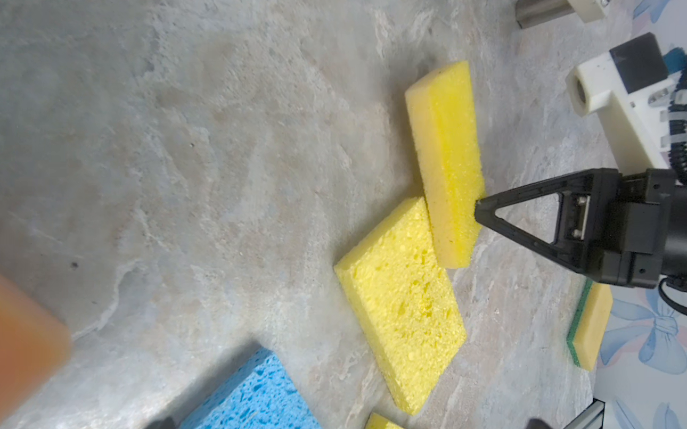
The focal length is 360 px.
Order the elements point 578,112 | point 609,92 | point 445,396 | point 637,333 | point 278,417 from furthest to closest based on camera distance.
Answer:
point 637,333 → point 445,396 → point 578,112 → point 609,92 → point 278,417

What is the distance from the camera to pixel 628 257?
0.683ft

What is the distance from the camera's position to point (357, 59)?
0.215 m

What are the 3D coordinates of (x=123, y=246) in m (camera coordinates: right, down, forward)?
(-0.086, 0.012, 0.141)

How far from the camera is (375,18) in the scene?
223 mm

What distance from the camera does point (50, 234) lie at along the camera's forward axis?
126 millimetres

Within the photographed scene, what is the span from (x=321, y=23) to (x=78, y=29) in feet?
0.366

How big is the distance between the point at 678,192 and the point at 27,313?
329 millimetres

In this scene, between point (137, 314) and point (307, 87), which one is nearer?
point (137, 314)

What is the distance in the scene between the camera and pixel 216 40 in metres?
0.162

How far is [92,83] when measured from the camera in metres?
0.133

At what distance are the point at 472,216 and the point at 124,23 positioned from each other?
0.221m

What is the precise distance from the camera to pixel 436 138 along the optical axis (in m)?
0.217

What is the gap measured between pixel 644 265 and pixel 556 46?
29.1cm

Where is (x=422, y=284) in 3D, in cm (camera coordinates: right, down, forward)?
(5.3, 4.5, 23.9)

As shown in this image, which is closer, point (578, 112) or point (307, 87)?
point (307, 87)

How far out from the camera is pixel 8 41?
0.391 ft

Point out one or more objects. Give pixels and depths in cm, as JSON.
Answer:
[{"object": "green-backed yellow sponge", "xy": [591, 328], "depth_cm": 48.3}]
